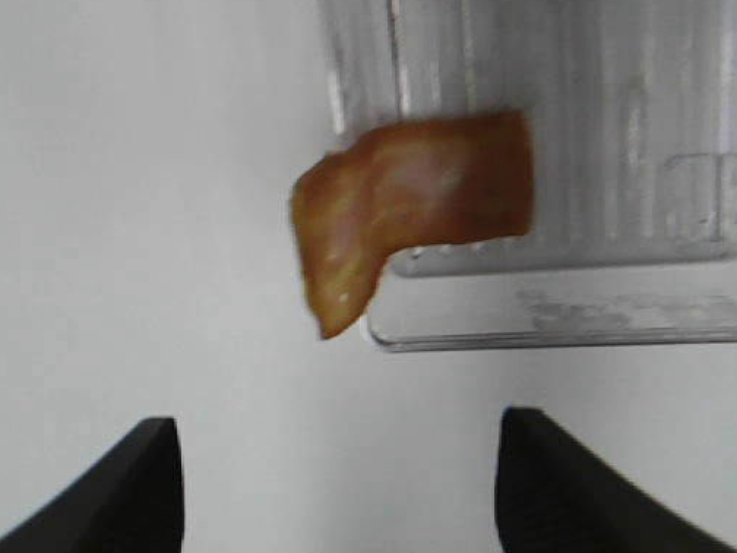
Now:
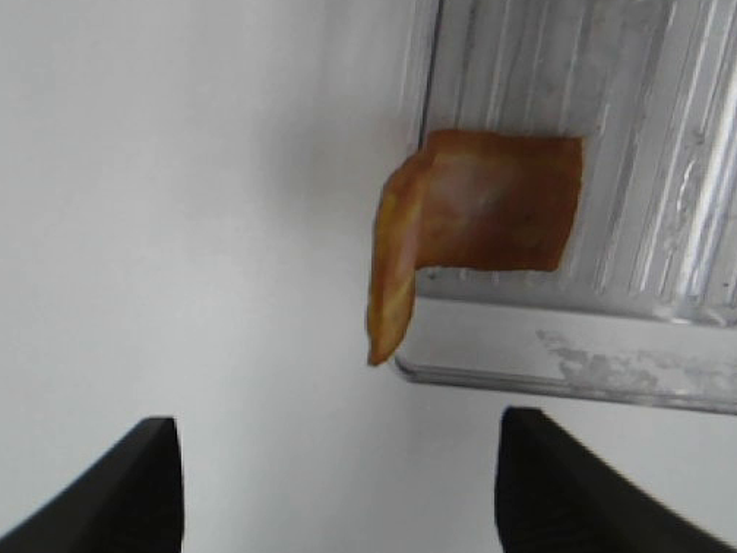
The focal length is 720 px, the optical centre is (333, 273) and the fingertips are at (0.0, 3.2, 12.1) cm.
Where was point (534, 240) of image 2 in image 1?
[499, 210]
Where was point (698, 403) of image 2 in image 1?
[668, 336]
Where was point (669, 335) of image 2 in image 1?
[653, 279]
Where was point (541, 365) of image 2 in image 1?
[516, 321]
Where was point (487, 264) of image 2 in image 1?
[461, 237]
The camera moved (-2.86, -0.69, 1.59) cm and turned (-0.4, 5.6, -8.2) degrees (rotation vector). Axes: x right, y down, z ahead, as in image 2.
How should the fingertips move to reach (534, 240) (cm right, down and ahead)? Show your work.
Same point in image 1: (499, 210)
Lens distortion: small
With the camera's turn undone = (499, 210) rotated by (0.4, -5.6, 8.2) degrees = (434, 225)
Shift in x = 434 - 534 = -100 px
Pixels from centre = 434 - 333 = 101 px
Depth = (focal length * move right - pixels from centre * move ahead) / shift = (720 * (-2.86) - 101 * 1.59) / (-100) = (-2059.2 - 160.59) / (-100) = -2219.79 / (-100) = 22.2 cm
Right of the camera = (x - centre x) * depth / focal length = (534 - 333) * 22.2 / 720 = 6.2 cm
Down from the camera = (y - centre y) * depth / focal length = (240 - 273) * 22.2 / 720 = -1.0 cm
Offset = (right, down, depth) - fingertips = (6.2, -1.0, 22.2) - (0.0, 3.2, 12.1) = (6.2, -4.2, 10.1) cm
Between the fingers? no
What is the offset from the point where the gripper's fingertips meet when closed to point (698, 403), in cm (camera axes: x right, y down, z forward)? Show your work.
Same point in image 1: (668, 336)
Lens distortion: small
With the camera's turn undone = (668, 336) rotated by (0.4, -5.6, 8.2) degrees = (575, 369)
Shift in x = 575 - 698 = -123 px
Pixels from centre = 575 - 333 = 242 px
Depth = (focal length * move right - pixels from centre * move ahead) / shift = (720 * (-2.86) - 242 * 1.59) / (-123) = (-2059.2 - 384.78) / (-123) = -2443.98 / (-123) = 19.9 cm
Right of the camera: about 9.9 cm
Down from the camera: about 3.5 cm
Offset = (right, down, depth) - fingertips = (9.9, 3.5, 19.9) - (0.0, 3.2, 12.1) = (9.9, 0.3, 7.8) cm
Between the fingers? no
